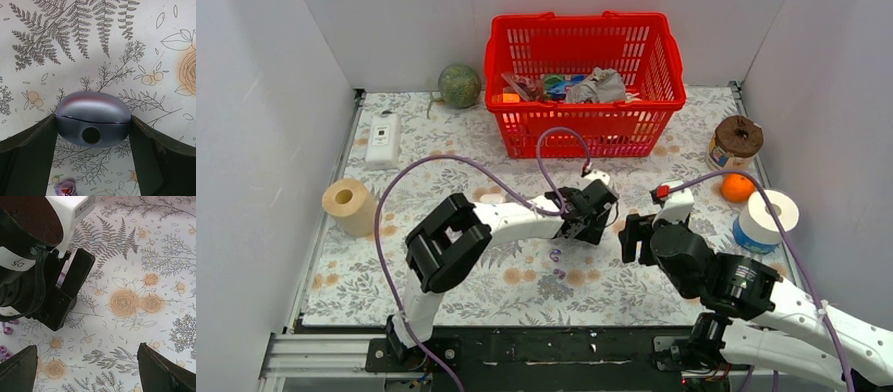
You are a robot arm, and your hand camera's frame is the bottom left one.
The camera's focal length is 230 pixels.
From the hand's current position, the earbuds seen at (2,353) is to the left.
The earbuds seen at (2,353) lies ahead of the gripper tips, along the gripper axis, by 0.105 m.
